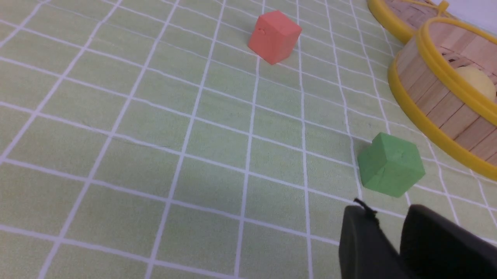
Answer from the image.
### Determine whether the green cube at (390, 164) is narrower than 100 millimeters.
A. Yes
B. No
A

